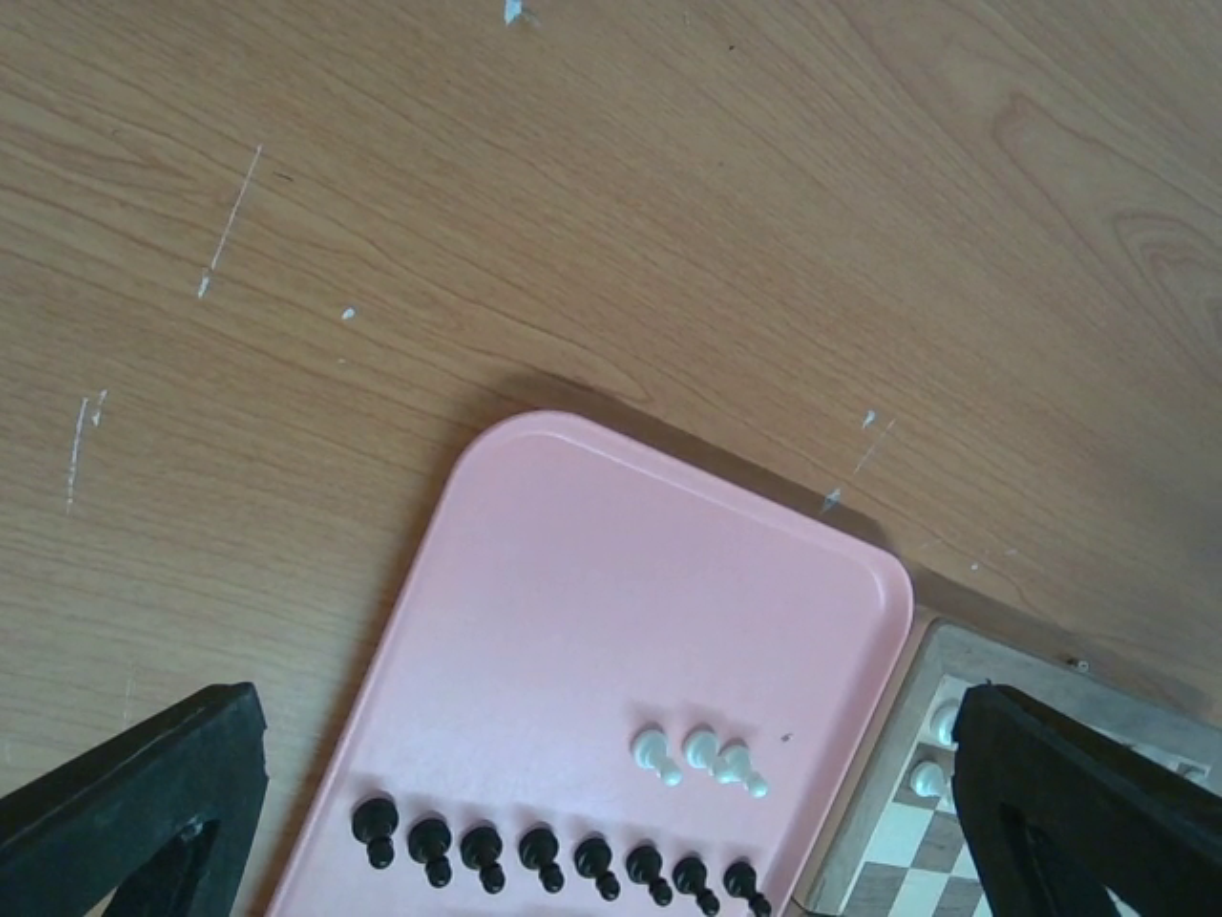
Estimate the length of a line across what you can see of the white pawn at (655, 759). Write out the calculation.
Physical size ≈ 2.2 cm
Edge pixels: (642, 732), (668, 785)
Apparent size = sqrt((668 - 642)^2 + (785 - 732)^2) = 59 px
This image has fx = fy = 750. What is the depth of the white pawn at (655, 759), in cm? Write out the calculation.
Distance from the camera = focal length * physical size / apparent size = 750 * 2.2 / 59 = 28.0 cm
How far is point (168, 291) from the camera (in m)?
0.21
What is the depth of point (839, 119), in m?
0.28
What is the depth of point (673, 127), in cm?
25.8
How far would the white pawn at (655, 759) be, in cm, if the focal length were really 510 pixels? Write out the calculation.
Distance from the camera = focal length * physical size / apparent size = 510 * 2.2 / 59 = 19.0 cm
